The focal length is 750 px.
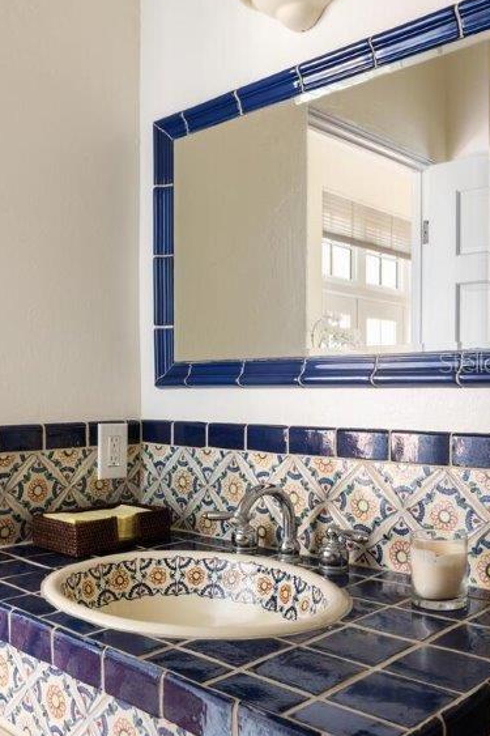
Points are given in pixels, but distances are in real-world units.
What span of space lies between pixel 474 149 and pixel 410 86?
0.57 ft

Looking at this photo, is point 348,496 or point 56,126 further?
point 56,126

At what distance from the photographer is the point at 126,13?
168 cm

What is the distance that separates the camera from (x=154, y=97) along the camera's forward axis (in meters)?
1.67

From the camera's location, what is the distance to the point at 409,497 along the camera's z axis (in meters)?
1.20

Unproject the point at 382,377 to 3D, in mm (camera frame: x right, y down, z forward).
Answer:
(226, 15, 1241)

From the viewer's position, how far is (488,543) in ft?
3.64

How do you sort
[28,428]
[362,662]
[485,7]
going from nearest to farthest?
[362,662]
[485,7]
[28,428]

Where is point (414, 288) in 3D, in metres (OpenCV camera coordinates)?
(0.27, -0.13, 1.20)

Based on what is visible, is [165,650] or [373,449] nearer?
[165,650]

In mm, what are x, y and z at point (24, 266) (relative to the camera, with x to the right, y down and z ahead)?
(-438, -202, 1472)

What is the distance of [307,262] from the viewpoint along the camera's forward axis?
53.4 inches

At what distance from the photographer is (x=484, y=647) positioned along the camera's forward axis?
88 cm

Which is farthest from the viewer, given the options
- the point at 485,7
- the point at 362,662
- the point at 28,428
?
the point at 28,428

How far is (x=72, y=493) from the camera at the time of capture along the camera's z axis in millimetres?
1534

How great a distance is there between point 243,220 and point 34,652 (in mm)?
875

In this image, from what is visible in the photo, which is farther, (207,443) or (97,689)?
(207,443)

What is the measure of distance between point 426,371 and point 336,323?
0.66 ft

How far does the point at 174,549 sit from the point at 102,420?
0.37 meters

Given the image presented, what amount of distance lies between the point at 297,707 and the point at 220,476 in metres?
0.78

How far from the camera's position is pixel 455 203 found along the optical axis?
115 centimetres

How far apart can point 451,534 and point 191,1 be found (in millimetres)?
1203

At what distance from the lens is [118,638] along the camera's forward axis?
0.91 meters
